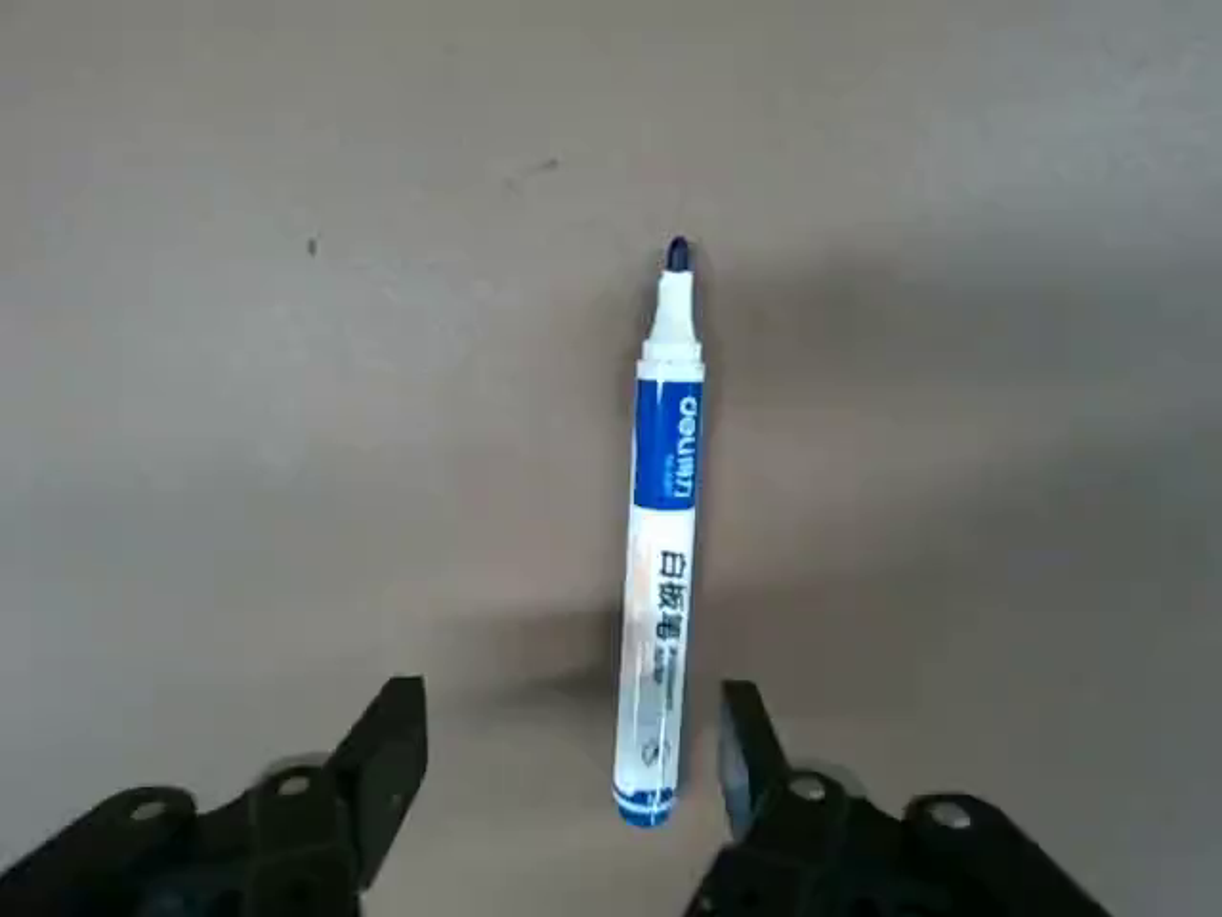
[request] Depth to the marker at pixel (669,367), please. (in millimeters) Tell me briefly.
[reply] Looks like 155 mm.
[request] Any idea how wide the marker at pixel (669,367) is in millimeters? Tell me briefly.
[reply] 14 mm, roughly.
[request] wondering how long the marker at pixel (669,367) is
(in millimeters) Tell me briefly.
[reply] It's about 137 mm long.
